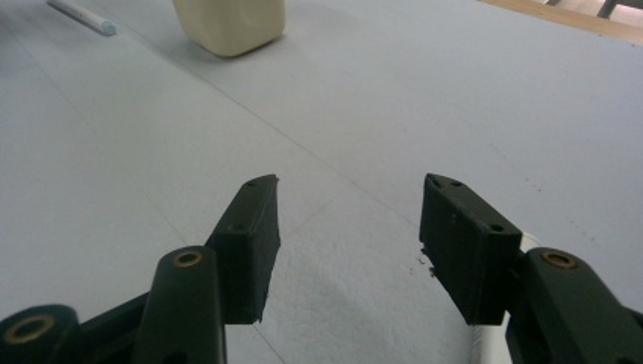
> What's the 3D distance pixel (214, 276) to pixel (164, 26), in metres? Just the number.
0.36
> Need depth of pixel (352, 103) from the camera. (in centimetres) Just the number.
25
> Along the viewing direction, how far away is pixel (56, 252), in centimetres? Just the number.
17
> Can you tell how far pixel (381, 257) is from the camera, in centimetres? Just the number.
16
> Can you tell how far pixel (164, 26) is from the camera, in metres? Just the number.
0.34
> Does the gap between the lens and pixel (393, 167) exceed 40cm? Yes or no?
No.
